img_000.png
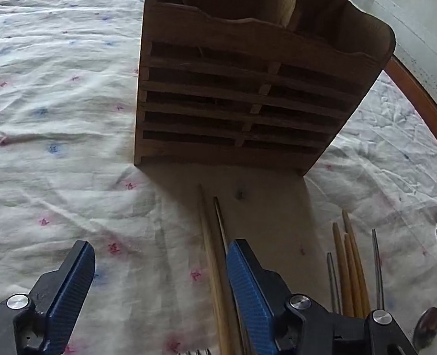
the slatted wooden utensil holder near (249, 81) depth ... 15.7 cm
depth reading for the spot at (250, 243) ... 19.0 cm
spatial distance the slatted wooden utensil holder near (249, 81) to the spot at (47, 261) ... 15.2 cm
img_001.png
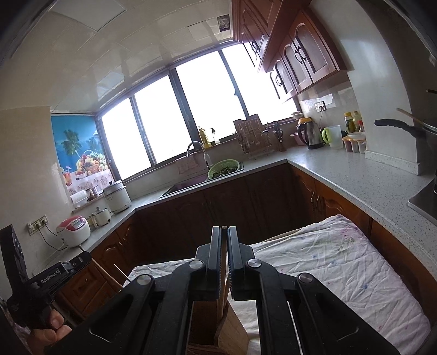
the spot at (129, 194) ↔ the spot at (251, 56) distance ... 229.3 cm
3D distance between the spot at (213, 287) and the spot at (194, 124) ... 204.1 cm
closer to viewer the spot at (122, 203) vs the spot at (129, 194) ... the spot at (122, 203)
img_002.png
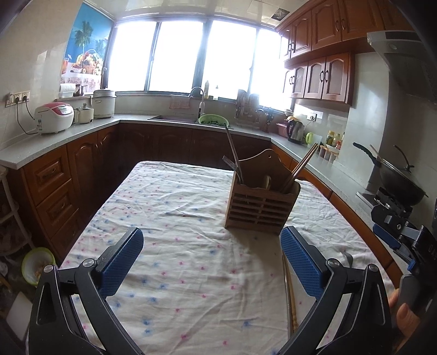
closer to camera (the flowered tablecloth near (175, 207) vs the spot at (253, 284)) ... the spot at (253, 284)
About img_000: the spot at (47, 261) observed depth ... 14.2 cm
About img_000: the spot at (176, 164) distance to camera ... 20.8 cm
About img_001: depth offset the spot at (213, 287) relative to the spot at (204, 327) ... -11.1 cm
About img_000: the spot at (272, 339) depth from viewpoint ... 7.3 cm
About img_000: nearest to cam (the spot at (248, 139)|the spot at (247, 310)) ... the spot at (247, 310)
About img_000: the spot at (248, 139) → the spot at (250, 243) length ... 6.8 cm
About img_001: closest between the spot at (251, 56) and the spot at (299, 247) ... the spot at (299, 247)
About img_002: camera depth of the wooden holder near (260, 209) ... 35.2 cm
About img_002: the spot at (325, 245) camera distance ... 34.2 cm
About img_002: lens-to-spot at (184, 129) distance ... 141.1 cm
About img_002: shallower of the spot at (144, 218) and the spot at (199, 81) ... the spot at (144, 218)
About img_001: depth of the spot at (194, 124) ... 191.6 cm
